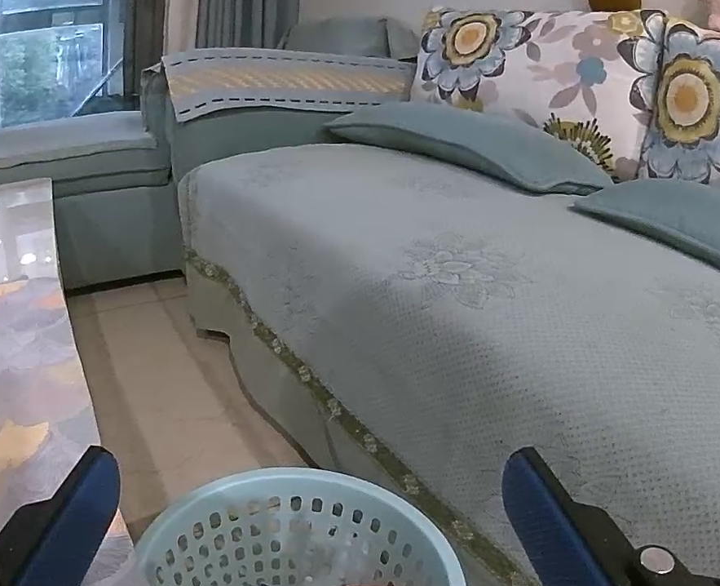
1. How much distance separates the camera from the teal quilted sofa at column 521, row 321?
It's roughly 42.8 cm from the lens.
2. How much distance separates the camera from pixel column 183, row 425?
It's roughly 85.6 cm from the lens.
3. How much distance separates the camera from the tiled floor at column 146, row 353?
It's roughly 105.3 cm from the lens.
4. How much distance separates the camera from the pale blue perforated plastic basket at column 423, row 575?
It's roughly 38.8 cm from the lens.
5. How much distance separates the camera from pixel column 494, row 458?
It's roughly 41.5 cm from the lens.
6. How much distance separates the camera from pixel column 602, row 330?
It's roughly 40.7 cm from the lens.
